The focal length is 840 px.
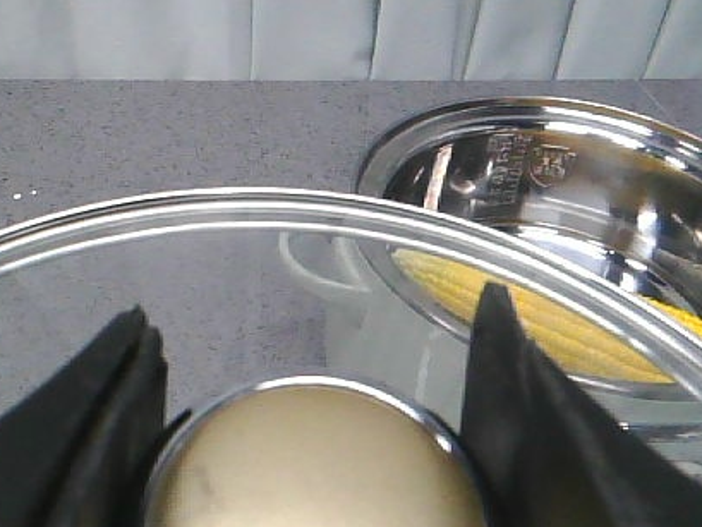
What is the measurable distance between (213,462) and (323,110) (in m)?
0.676

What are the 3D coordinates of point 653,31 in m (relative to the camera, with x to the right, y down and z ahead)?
(0.298, -0.229, 0.825)

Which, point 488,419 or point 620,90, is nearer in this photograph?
point 488,419

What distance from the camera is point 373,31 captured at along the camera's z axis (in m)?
0.773

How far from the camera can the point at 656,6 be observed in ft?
2.642

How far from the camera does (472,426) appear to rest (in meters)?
0.124

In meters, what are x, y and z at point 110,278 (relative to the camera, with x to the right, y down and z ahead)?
(-0.155, 0.010, 0.544)

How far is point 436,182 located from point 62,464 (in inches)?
16.54

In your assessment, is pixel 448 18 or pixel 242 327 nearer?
pixel 242 327

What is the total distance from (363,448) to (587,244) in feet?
1.445

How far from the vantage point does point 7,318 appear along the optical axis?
50.6cm

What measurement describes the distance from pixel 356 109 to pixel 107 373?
683 millimetres

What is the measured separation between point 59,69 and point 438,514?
2.436 feet

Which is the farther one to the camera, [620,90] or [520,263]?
[620,90]

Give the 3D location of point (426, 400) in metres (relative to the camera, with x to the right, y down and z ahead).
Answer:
(0.034, 0.062, 0.389)

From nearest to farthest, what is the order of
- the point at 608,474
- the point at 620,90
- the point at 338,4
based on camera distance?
the point at 608,474 → the point at 338,4 → the point at 620,90

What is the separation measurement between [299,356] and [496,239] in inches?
12.48

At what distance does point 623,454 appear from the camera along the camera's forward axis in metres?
0.089

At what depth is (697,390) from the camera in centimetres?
17.5

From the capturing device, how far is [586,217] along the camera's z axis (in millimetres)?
521

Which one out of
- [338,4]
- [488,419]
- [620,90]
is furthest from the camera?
[620,90]

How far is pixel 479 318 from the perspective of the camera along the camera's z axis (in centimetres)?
12.9

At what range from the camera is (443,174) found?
1.622 ft
